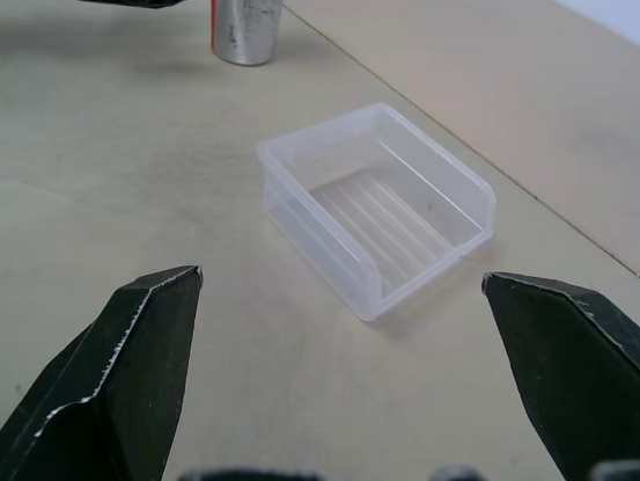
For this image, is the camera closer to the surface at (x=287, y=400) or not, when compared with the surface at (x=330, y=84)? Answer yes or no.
yes
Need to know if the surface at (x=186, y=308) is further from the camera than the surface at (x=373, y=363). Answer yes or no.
no
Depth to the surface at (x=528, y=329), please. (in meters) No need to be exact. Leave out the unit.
0.09
